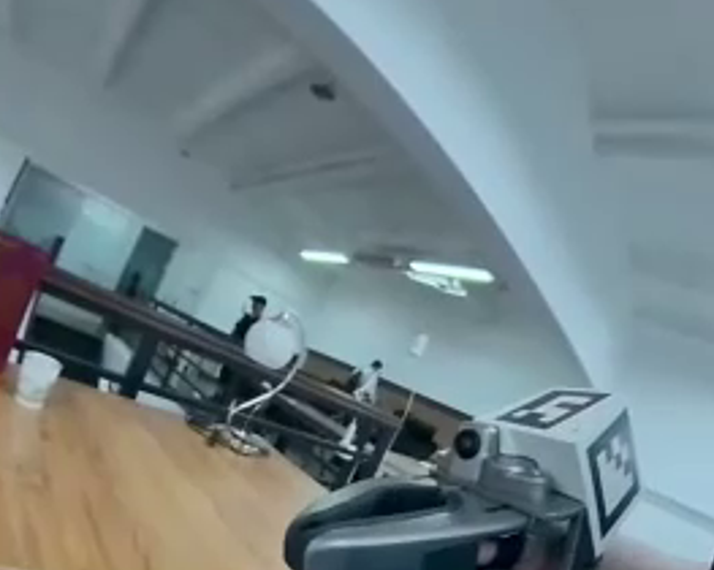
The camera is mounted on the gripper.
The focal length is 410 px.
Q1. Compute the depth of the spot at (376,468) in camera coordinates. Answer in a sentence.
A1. The distance between the lens and the spot at (376,468) is 2.01 m.

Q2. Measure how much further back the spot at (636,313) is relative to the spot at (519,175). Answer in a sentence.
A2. Behind the spot at (519,175), at a greater camera distance, sits the spot at (636,313), by 2.27 m.

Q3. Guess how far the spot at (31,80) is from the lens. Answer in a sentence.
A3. The z-distance from the camera to the spot at (31,80) is 4.54 m.

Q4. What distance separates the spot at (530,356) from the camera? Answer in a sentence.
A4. In this image, the depth of the spot at (530,356) is roughly 5.08 m.

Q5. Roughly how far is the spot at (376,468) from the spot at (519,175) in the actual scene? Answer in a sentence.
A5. The real-world distance between the spot at (376,468) and the spot at (519,175) is approximately 1.94 m.

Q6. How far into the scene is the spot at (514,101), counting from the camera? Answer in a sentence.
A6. In camera coordinates, the spot at (514,101) has a depth of 2.47 m.

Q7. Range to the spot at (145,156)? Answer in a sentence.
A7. Along the camera's viewing axis, the spot at (145,156) is 5.71 m out.

